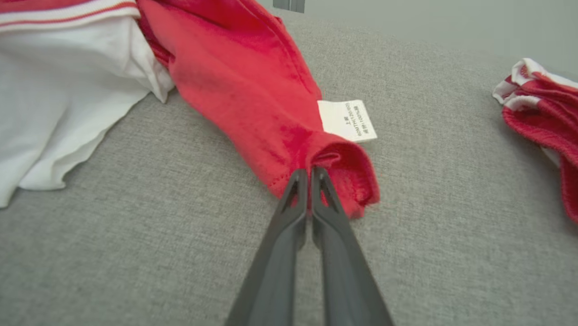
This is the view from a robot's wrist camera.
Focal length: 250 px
The spot at pixel <200, 272> is at a depth of 11 centimeters.
The z-distance from the camera to the spot at pixel <260, 179> is 12 centimeters.
Seen from the camera, the spot at pixel <404, 307> lies at a depth of 10 centimeters.
By my estimate, the spot at pixel <89, 264> is 11 centimeters from the camera.
The spot at pixel <569, 287> has a depth from the camera of 11 centimeters.
Along the camera's viewing axis, the spot at pixel <235, 284> is 10 centimeters out.
